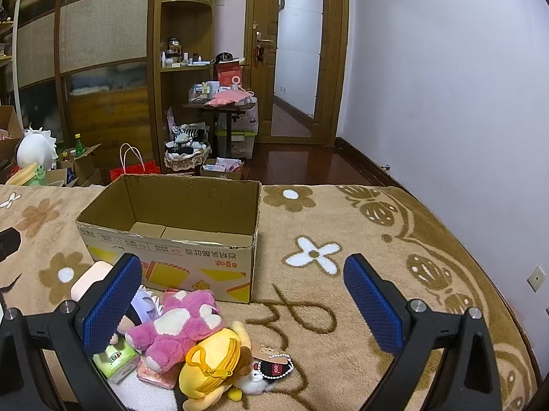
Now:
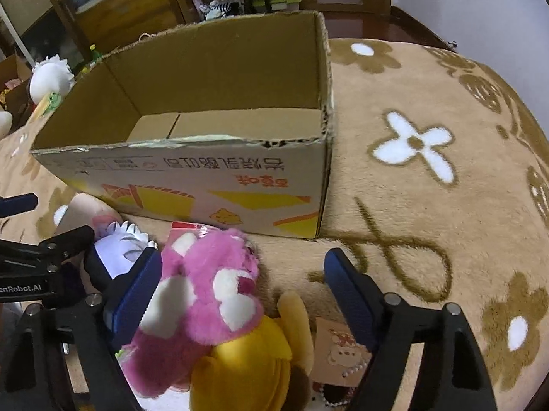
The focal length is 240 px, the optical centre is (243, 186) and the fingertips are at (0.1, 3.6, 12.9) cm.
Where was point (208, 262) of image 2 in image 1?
[196, 302]
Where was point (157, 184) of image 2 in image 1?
[158, 260]
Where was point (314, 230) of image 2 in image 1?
[248, 298]
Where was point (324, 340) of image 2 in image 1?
[257, 345]
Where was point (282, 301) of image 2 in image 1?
[233, 324]
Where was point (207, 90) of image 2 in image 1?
[188, 216]
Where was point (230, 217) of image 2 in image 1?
[204, 286]
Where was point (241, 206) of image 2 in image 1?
[211, 278]
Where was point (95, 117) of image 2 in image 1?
[113, 215]
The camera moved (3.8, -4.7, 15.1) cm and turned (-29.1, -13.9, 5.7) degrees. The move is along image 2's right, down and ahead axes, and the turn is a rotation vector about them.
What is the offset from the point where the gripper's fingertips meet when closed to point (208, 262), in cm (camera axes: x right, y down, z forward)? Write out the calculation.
Match in image 1: (196, 302)
Lens distortion: too large to triangulate
Estimated depth ≈ 12.8 cm
Right of the camera ≈ -2.0 cm
Down from the camera ≈ 4.2 cm
Offset = (right, down, depth) - fingertips = (-2.0, 4.2, 12.8) - (0.1, 3.6, 12.9) = (-2.1, 0.6, -0.1) cm
Is that point where the fingertips would close? maybe
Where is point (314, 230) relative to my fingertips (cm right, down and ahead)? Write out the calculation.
Match in image 1: (248, 298)
Lens distortion: too large to triangulate
Estimated depth ≈ 15.3 cm
Right of the camera ≈ 4.7 cm
Down from the camera ≈ 2.9 cm
Offset = (right, down, depth) - fingertips = (4.7, 2.9, 15.3) - (0.1, 3.6, 12.9) = (4.6, -0.7, 2.4) cm
Is that point where the fingertips would close? no
